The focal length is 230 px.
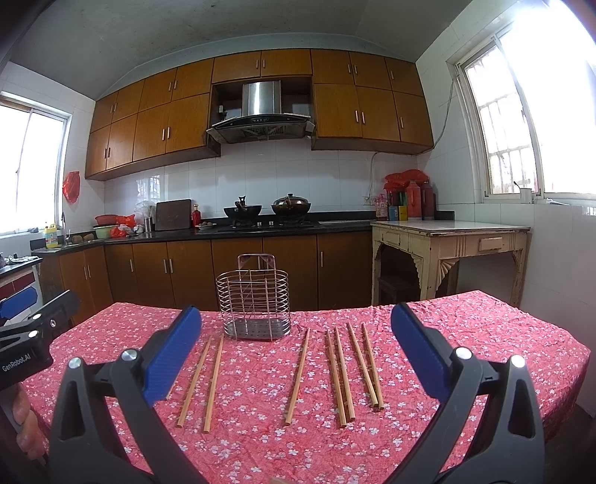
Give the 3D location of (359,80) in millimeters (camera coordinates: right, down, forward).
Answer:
(541, -1417, 1578)

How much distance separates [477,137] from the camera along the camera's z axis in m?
1.168

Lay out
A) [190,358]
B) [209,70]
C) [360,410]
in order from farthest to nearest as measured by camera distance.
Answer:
[209,70] → [190,358] → [360,410]

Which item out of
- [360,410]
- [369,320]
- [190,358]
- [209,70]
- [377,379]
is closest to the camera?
[360,410]

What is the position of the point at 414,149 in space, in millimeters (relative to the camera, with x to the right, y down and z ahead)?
(1115, -885, 1841)

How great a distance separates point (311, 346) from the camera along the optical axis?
16.03 inches

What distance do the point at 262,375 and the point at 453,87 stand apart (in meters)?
2.124

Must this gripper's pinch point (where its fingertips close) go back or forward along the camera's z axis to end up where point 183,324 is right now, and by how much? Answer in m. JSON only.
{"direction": "back", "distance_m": 0.038}

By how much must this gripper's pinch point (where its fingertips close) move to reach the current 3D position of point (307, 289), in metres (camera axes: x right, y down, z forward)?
(0.071, 0.292, 1.461)

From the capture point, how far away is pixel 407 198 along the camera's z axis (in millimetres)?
1758

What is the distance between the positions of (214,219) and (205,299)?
790 millimetres

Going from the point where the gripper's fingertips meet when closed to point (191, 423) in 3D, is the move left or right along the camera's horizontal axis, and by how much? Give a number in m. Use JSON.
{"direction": "left", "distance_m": 0.135}

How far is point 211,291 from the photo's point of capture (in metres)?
1.570

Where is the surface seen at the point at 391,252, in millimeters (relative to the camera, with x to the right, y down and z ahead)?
(650, 63, 1491)

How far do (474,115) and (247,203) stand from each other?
2.112 meters

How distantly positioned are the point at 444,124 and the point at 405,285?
141.2cm

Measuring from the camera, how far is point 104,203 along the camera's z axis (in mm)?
1994

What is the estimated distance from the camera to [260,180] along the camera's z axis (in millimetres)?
2024

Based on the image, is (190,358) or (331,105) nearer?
(190,358)

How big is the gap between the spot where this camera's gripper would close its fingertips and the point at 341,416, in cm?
20.8

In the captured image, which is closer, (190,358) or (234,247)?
(190,358)

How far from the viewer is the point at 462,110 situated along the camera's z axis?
1.178 m

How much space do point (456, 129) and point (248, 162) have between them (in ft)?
6.043

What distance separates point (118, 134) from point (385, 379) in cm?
262.0

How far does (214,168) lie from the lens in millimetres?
1999

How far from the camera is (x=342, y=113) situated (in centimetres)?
161.5

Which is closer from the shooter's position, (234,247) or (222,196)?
(234,247)
